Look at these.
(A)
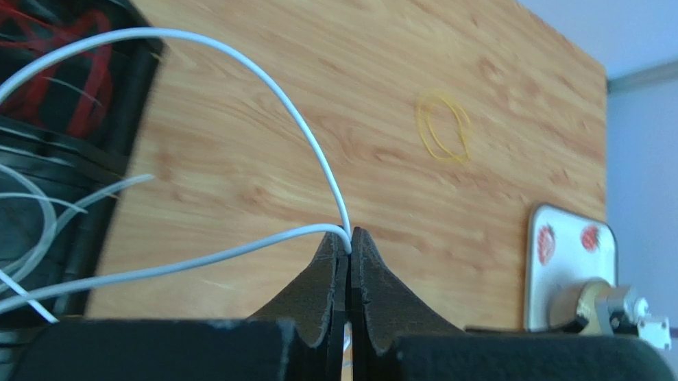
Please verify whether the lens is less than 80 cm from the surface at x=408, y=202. yes
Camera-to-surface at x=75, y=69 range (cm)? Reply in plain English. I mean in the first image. Depth: 36.6 cm.
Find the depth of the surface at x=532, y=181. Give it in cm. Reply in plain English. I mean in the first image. About 70.5 cm from the camera.
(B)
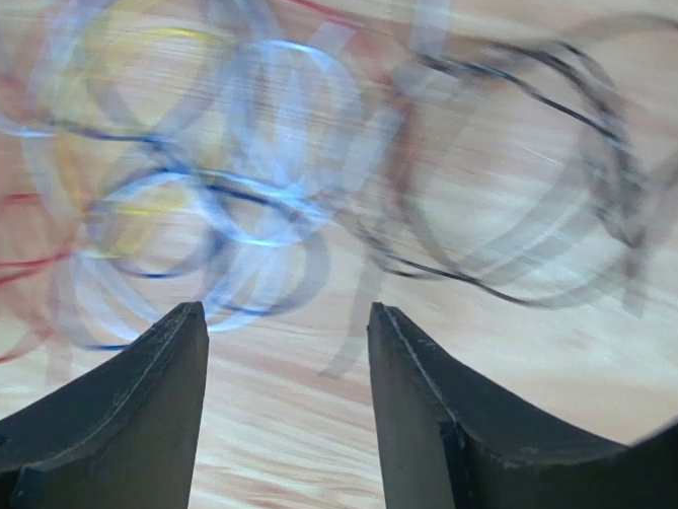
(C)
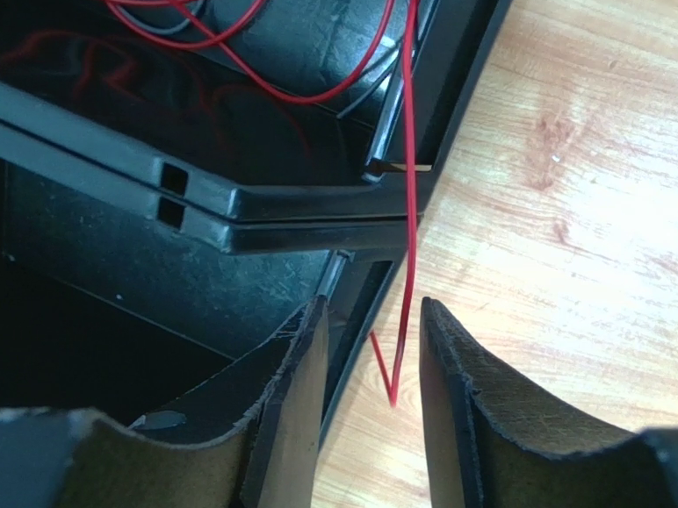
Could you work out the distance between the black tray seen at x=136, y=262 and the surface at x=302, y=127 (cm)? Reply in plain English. Around 11.4 cm, point to point.
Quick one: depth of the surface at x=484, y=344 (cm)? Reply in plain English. 22.2 cm.
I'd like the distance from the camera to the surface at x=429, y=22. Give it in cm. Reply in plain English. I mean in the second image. It's roughly 23.5 cm from the lens.
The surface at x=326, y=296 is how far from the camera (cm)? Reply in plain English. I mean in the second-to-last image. Its depth is about 26.6 cm.
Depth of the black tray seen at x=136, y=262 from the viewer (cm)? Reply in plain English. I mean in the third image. Around 25.0 cm.
